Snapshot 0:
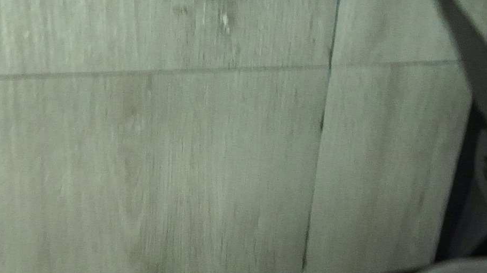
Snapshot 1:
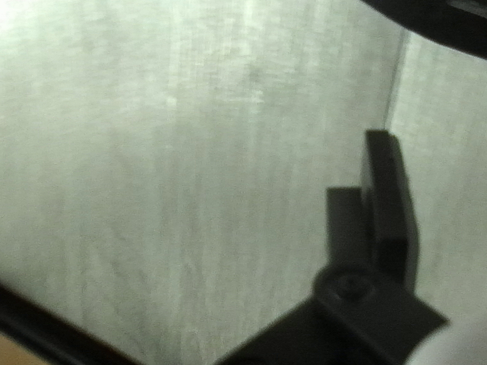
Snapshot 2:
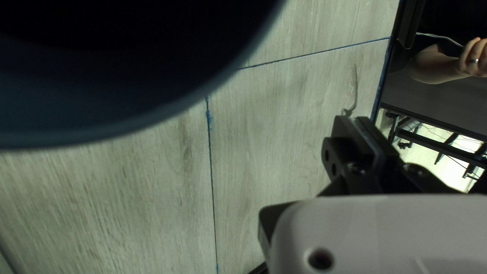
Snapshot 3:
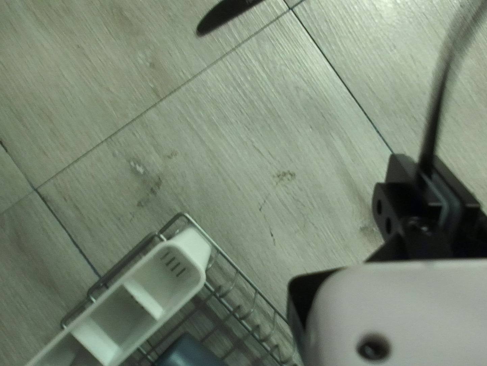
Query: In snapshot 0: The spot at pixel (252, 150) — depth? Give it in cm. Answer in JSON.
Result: {"value_cm": 50.9}
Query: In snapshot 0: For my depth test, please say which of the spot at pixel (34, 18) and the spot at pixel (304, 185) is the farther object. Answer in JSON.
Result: {"value": "spot at pixel (304, 185)"}
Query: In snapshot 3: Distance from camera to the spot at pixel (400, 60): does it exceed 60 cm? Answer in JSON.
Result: {"value": false}
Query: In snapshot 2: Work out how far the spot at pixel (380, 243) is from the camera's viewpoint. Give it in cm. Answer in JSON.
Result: {"value_cm": 6.8}
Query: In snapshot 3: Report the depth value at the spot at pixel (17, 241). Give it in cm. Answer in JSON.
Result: {"value_cm": 37.2}
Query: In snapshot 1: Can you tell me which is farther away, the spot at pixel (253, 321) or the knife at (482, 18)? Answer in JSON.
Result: {"value": "spot at pixel (253, 321)"}
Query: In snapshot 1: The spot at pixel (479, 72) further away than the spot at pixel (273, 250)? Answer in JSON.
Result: {"value": false}
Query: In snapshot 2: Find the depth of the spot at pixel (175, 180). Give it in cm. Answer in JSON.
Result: {"value_cm": 24.3}
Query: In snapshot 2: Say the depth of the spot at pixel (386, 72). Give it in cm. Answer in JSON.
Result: {"value_cm": 42.3}
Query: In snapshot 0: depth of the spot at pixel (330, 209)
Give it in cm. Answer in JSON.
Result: {"value_cm": 56.6}
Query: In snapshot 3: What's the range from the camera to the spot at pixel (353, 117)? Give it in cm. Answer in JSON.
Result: {"value_cm": 35.4}
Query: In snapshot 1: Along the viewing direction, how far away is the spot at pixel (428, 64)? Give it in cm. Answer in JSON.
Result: {"value_cm": 24.2}
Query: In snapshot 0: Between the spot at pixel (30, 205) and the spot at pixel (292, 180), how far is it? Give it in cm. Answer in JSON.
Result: {"value_cm": 22.2}
